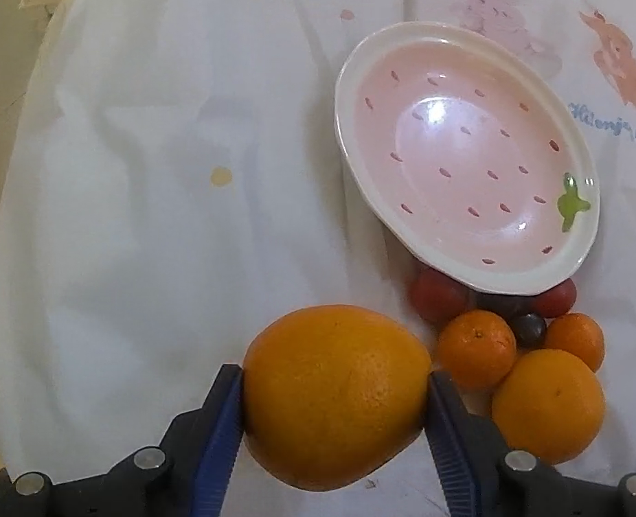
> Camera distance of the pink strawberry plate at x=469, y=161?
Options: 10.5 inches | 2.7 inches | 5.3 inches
10.5 inches
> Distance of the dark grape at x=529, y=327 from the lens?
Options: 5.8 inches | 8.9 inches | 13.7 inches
8.9 inches
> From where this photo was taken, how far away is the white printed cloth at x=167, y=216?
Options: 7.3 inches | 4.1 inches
7.3 inches
